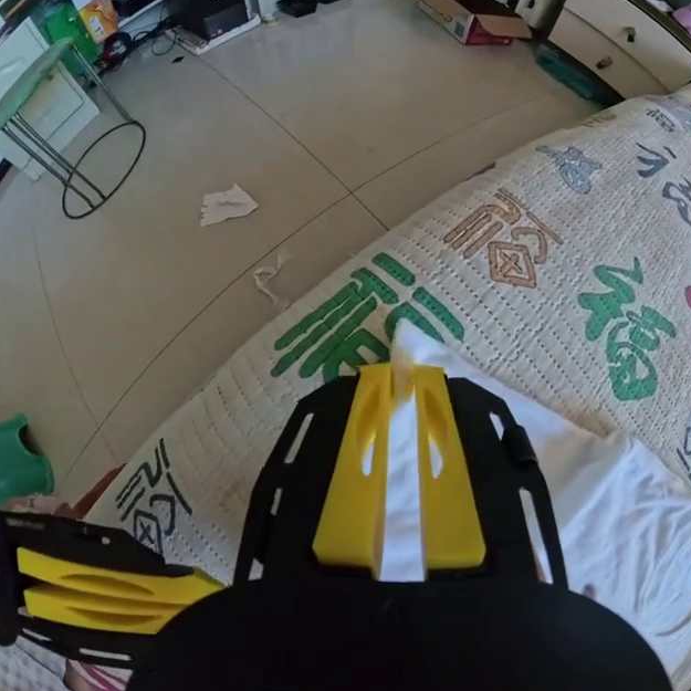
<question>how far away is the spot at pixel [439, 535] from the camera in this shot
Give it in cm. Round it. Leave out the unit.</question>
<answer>6</answer>
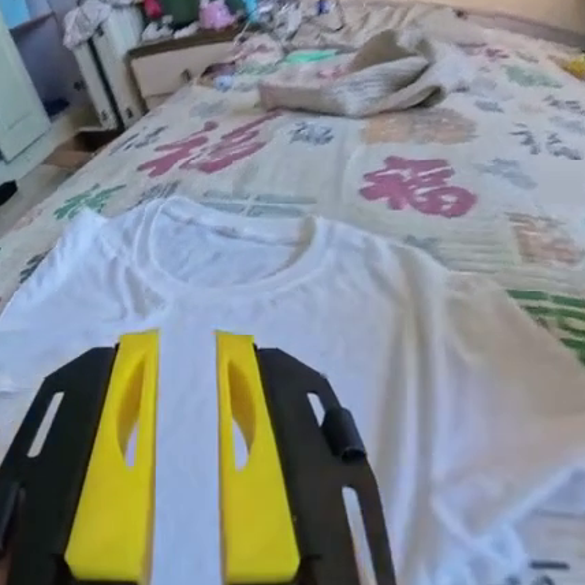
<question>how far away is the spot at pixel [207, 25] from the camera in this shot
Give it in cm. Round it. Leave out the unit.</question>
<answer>130</answer>
